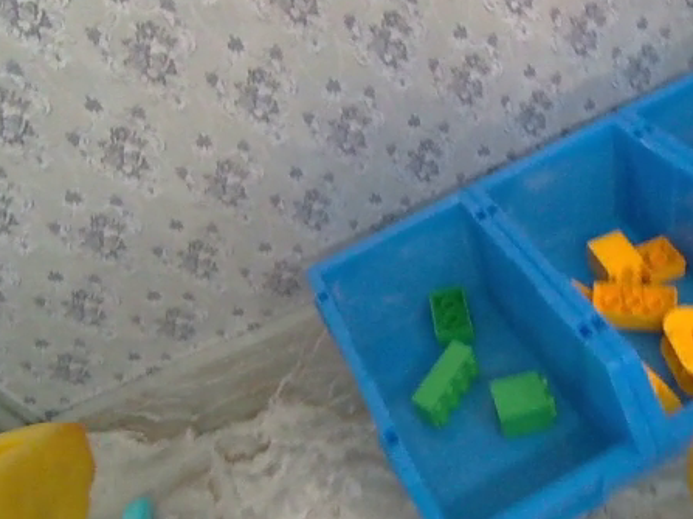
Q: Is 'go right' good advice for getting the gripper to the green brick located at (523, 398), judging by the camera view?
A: yes
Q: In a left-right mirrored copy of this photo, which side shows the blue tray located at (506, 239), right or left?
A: left
